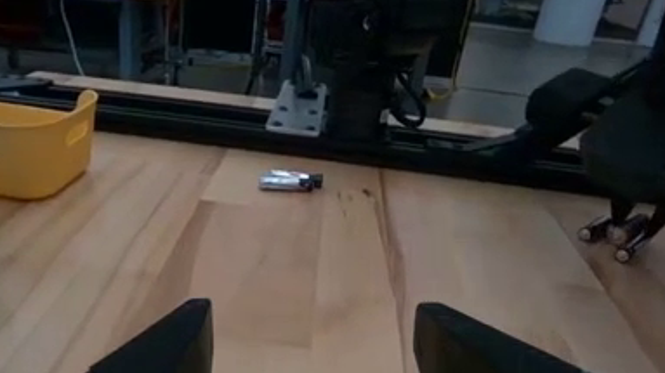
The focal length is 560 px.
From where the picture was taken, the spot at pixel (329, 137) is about 20.6 inches away.
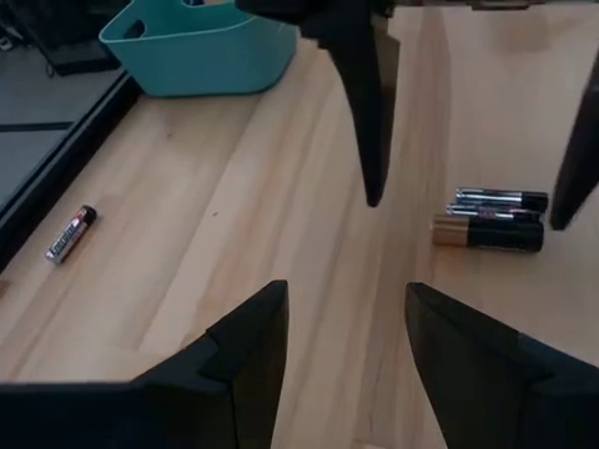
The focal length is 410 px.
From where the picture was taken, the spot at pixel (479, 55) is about 11.5 inches away.
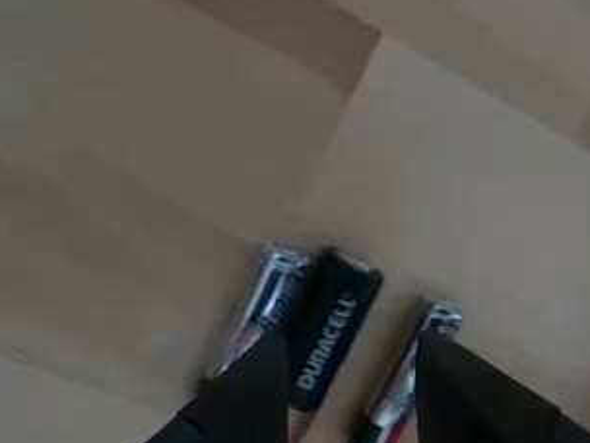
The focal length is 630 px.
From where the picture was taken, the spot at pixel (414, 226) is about 5.4 inches away.
